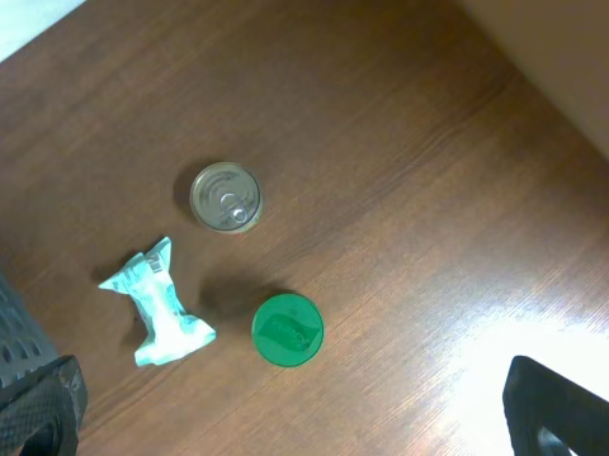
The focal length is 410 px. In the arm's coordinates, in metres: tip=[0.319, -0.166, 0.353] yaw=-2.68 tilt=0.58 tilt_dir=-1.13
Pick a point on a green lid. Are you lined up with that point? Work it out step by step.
Green lid: at (288, 322)
Where the gripper would land: (294, 313)
Gap right in the picture: about -0.004 m
Gap up in the picture: about -0.008 m
Picture right, in the arm's axes = (cos(yaw), sin(yaw)) = (cos(-2.68), sin(-2.68)) = (-0.895, -0.445)
Picture up, in the arm's axes = (-sin(yaw), cos(yaw)) = (0.445, -0.895)
Move = gap right * picture right + gap up * picture up = -0.004 * (-0.895, -0.445) + (-0.008) * (0.445, -0.895) = (0.000, 0.009) m
New position = tip + move = (0.319, -0.166) + (0.000, 0.009) = (0.319, -0.157) m
Length of the move = sqrt(0.000^2 + 0.009^2) = 0.009 m
Lined up (within 0.02 m)? 0.009 < 0.02, so yes
